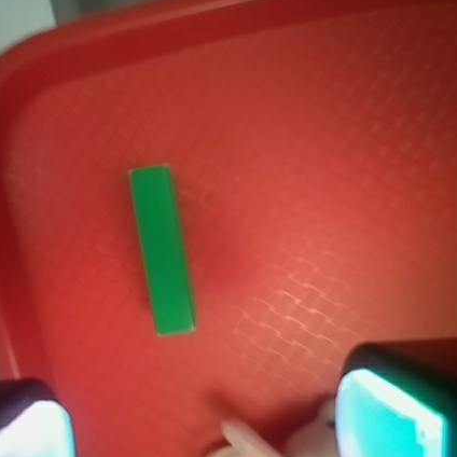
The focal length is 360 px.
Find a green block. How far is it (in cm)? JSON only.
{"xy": [153, 195], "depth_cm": 12.9}
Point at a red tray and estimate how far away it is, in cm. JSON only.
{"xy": [362, 144], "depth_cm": 15.5}
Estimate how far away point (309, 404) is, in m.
0.159
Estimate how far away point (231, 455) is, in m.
0.147
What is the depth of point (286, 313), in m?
0.158
